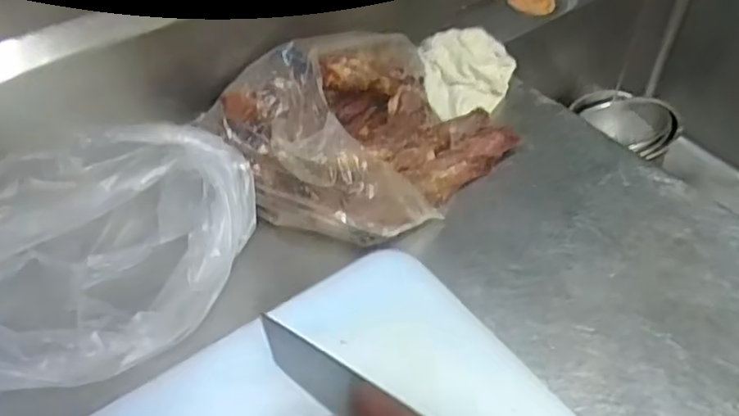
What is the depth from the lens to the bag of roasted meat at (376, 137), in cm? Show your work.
Edges: (419, 52), (258, 215)
True span across the view ≈ 24.3 cm
Span in the image = √((419 − 258)² + (215 − 52)²) = 229 px
Focal length ≈ 650 px
Depth = focal length × true span / span in the image = 650 × 24.3 / 229 = 69.0 cm
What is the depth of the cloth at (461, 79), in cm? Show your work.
Edges: (422, 62), (516, 62)
True span across the view ≈ 12.3 cm
Span in the image = 516 − 422 = 94 px
Depth = focal length × true span / span in the image = 650 × 12.3 / 94 = 85.1 cm
